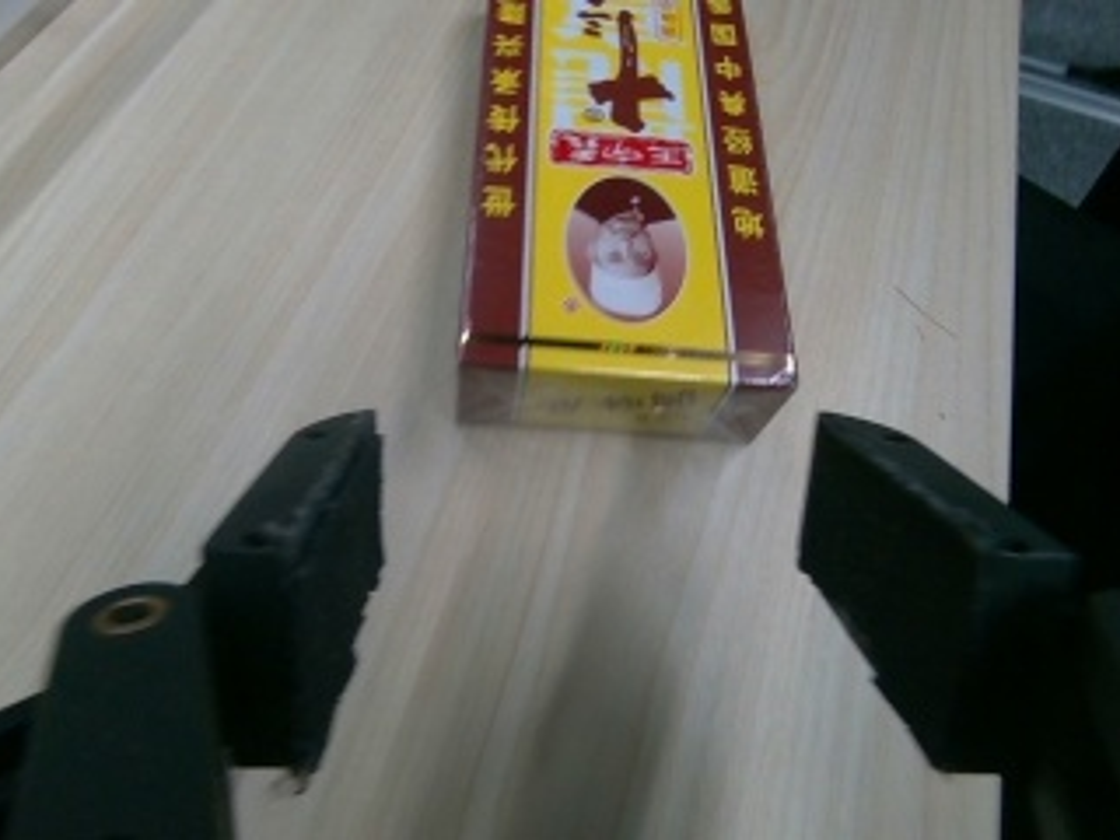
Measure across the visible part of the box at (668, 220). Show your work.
True size ≈ 5.7 cm
Edge pixels: (474, 220), (775, 220)
Apparent size = 775 − 474 = 301 px
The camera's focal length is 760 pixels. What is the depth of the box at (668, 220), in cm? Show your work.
Distance = focal length × true size ÷ apparent size = 760 × 5.7 ÷ 301 = 14.4 cm
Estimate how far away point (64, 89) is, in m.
0.18
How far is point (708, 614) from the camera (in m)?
0.14
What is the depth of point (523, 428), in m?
0.15
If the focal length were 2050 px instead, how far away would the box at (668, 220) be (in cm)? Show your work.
Distance = focal length × true size ÷ apparent size = 2050 × 5.7 ÷ 301 = 38.8 cm
